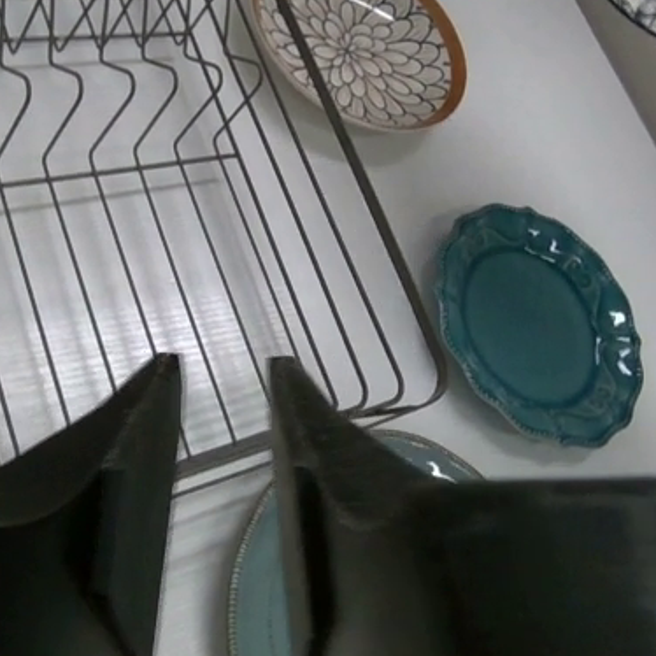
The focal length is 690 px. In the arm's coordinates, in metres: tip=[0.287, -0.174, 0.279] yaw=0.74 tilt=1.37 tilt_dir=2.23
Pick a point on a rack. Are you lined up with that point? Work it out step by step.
Rack: at (113, 195)
Where the gripper would land if it went straight down: (64, 527)
Error right in the image ~ 0.007 m
Error up in the image ~ 0.213 m
Image right, in the arm's axes = (cos(yaw), sin(yaw)) = (cos(0.74), sin(0.74)) = (0.738, 0.674)
Image up, in the arm's axes = (-sin(yaw), cos(yaw)) = (-0.674, 0.738)
Move = error right * image right + error up * image up = 0.007 * (0.738, 0.674) + 0.213 * (-0.674, 0.738) = (-0.138, 0.162) m
Goal = tip + move = (0.287, -0.174) + (-0.138, 0.162) = (0.149, -0.012) m
Distance to move = sqrt((-0.138)**2 + 0.162**2) = 0.213 m
Lined up (within 0.02 m)? 0.213 >= 0.02, so no
